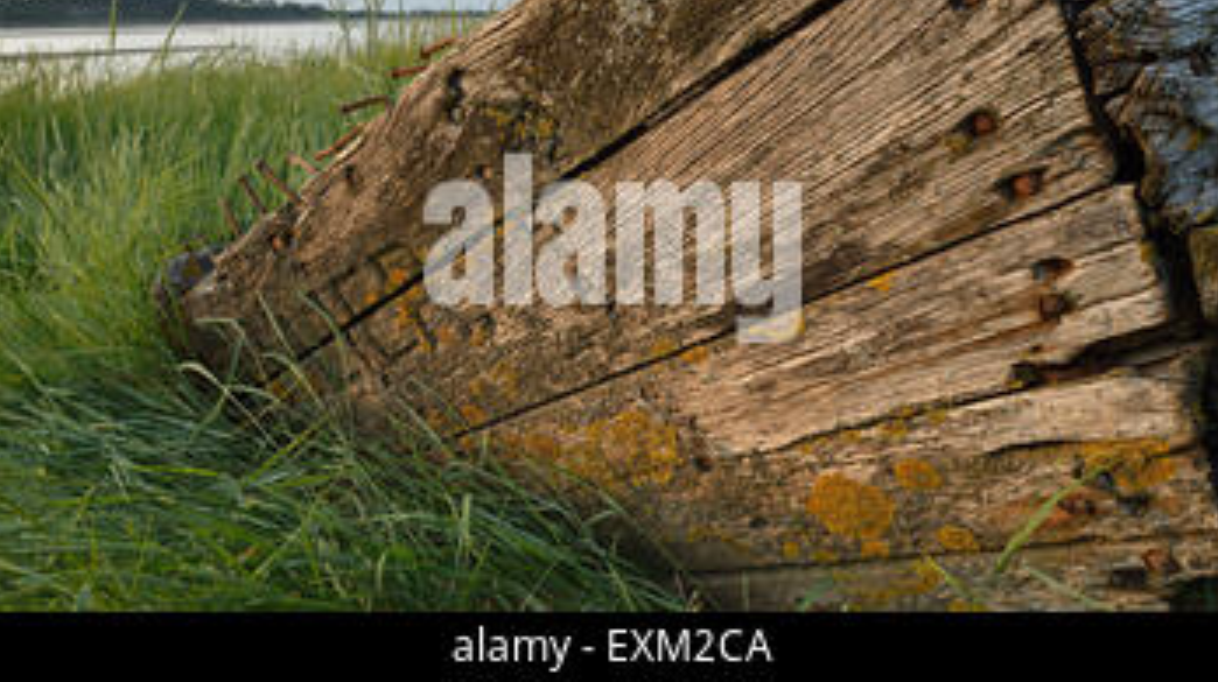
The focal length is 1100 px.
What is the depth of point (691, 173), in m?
1.486
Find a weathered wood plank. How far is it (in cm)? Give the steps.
Location: (908, 473)
Opposite edges: (488, 445), (1202, 459)
Span in the image = √((1202 − 488)² + (459 − 445)²) = 714 px
Physical span ≈ 95.0 cm
Depth = focal length × physical span / span in the image = 1100 × 95.0 / 714 = 146.4 cm
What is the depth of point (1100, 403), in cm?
130.0
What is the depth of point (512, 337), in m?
1.756
